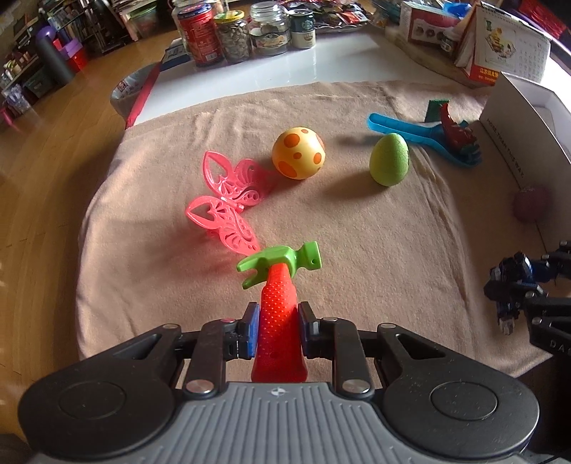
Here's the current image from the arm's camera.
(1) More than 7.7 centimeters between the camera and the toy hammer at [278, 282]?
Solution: Yes.
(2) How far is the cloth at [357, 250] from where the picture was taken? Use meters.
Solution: 0.283 meters.
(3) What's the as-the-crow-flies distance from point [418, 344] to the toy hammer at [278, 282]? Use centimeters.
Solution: 9.8 centimeters.
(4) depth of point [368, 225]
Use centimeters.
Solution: 29.2 centimeters.
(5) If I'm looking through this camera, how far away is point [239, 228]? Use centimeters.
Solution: 28.4 centimeters.
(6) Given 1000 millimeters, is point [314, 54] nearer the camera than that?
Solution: Yes.
